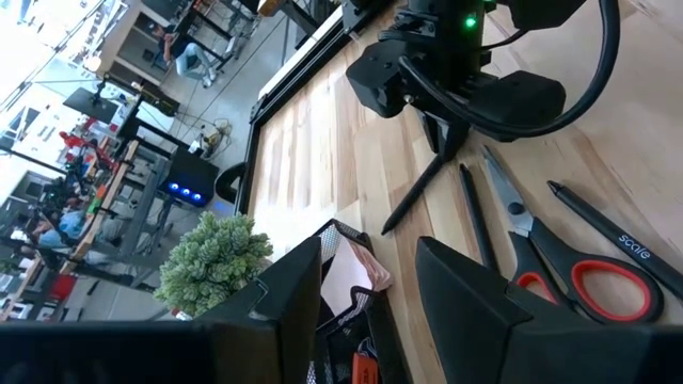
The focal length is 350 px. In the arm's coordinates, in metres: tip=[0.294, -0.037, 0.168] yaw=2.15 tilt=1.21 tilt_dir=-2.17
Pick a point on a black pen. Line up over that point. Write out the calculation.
Black pen: at (630, 244)
Where the gripper would land: (581, 363)
Offset right in the picture ~ 0.055 m
Offset up in the picture ~ 0.055 m
Picture right, in the arm's axes = (cos(yaw), sin(yaw)) = (cos(2.15), sin(2.15)) = (-0.547, 0.837)
Picture up, in the arm's axes = (-sin(yaw), cos(yaw)) = (-0.837, -0.547)
Move = offset right * picture right + offset up * picture up = 0.055 * (-0.547, 0.837) + 0.055 * (-0.837, -0.547) = (-0.076, 0.016) m
Target = tip + move = (0.294, -0.037) + (-0.076, 0.016) = (0.218, -0.021) m
Length of the move = sqrt((-0.076)**2 + 0.016**2) = 0.078 m
Lined up before the move (within 0.02 m)? 0.078 >= 0.02, so no
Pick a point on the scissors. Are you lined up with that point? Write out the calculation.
Scissors: at (531, 238)
Where the gripper would land: (581, 363)
Offset right in the picture ~ 0.003 m
Offset up in the picture ~ 0.085 m
Picture right, in the arm's axes = (cos(yaw), sin(yaw)) = (cos(2.15), sin(2.15)) = (-0.547, 0.837)
Picture up, in the arm's axes = (-sin(yaw), cos(yaw)) = (-0.837, -0.547)
Move = offset right * picture right + offset up * picture up = 0.003 * (-0.547, 0.837) + 0.085 * (-0.837, -0.547) = (-0.073, -0.044) m
Target = tip + move = (0.294, -0.037) + (-0.073, -0.044) = (0.221, -0.081) m
Length of the move = sqrt((-0.073)**2 + (-0.044)**2) = 0.085 m
Lined up (within 0.02 m)? 0.085 >= 0.02, so no
